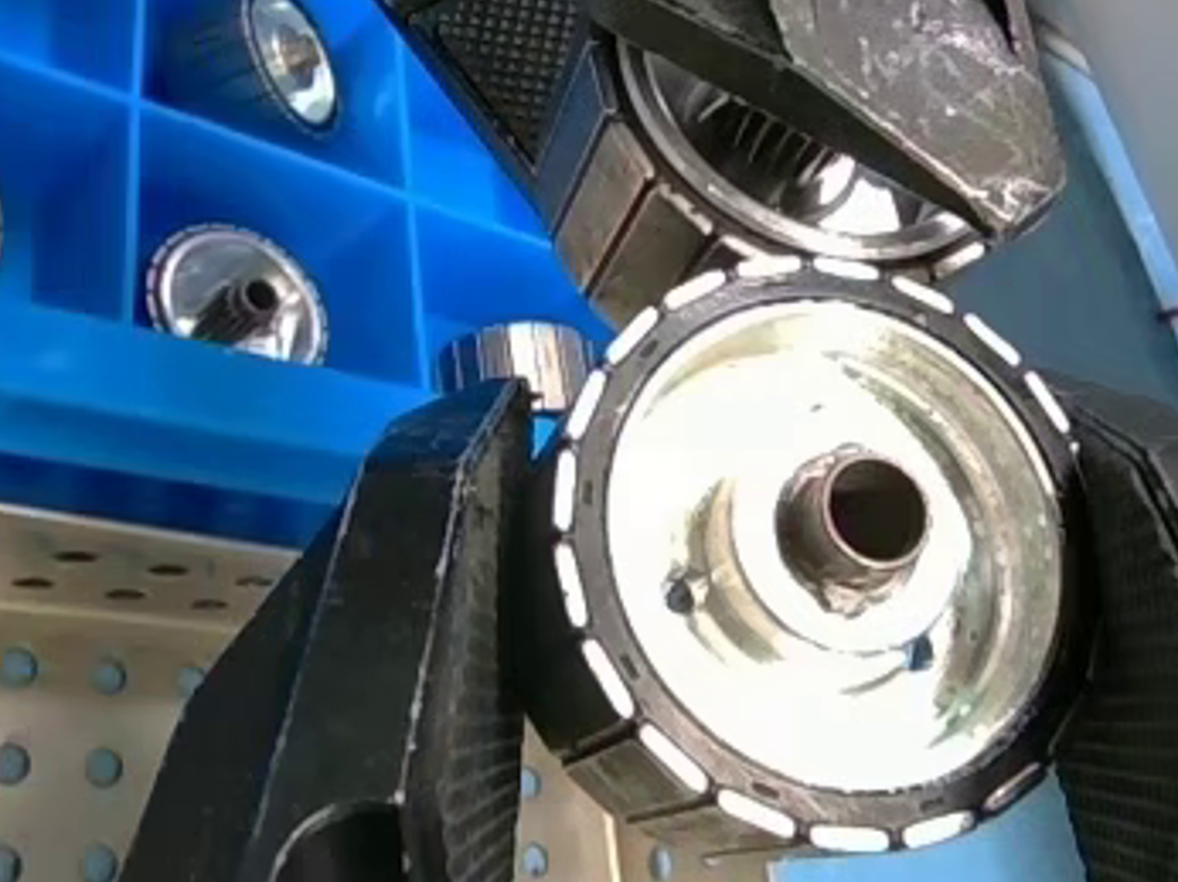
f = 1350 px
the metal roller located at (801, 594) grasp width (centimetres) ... 3.2
